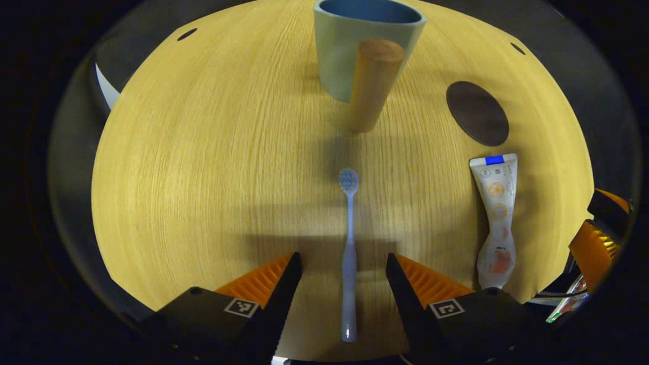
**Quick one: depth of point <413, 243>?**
~149 mm.

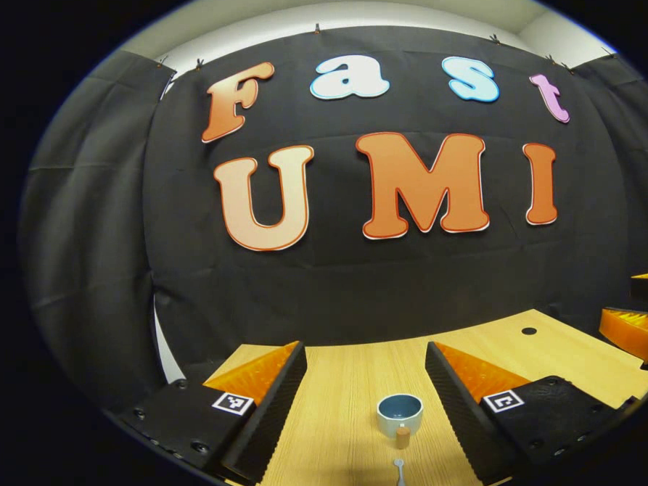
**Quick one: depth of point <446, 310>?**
~584 mm.

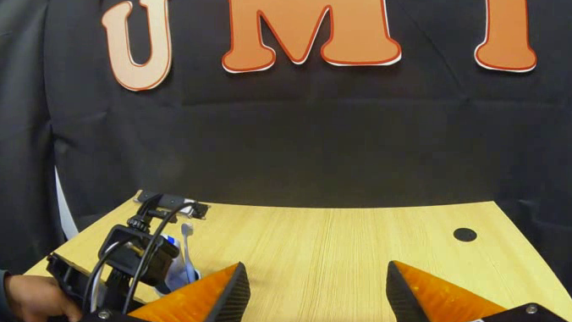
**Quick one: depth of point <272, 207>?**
~726 mm.

